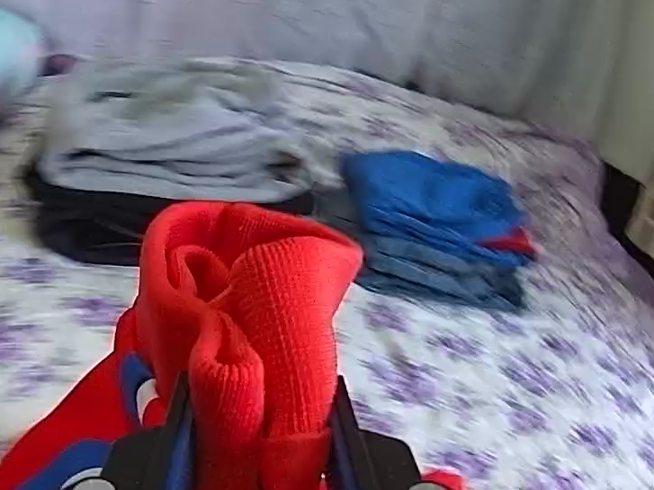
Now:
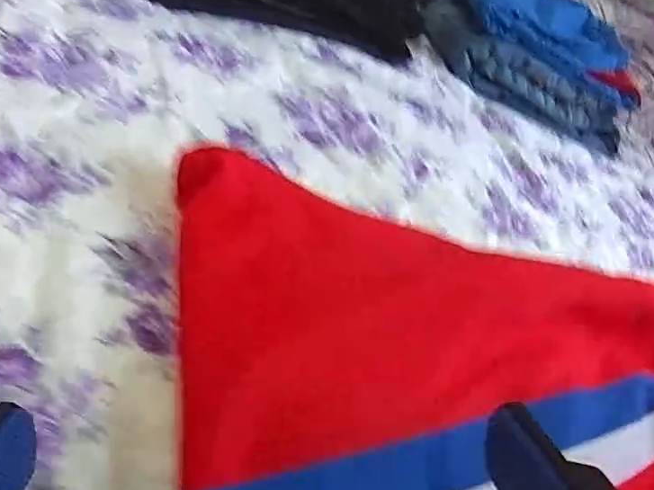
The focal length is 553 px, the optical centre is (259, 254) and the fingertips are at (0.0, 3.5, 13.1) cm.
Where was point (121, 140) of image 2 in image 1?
[31, 411]
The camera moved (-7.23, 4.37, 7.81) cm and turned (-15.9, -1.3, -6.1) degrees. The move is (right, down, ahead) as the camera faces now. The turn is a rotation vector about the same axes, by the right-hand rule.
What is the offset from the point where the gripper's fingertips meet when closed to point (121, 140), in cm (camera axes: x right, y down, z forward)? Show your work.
In image 1: (31, 411)
Lens distortion: too large to triangulate
Estimated depth ≈ 23.8 cm
Right of the camera ≈ -6.2 cm
Down from the camera ≈ -5.1 cm
From the fingertips = (right, down, depth) - fingertips = (-6.2, -5.1, 23.8) - (0.0, 3.5, 13.1) = (-6.2, -8.6, 10.7) cm
Between the fingers? no
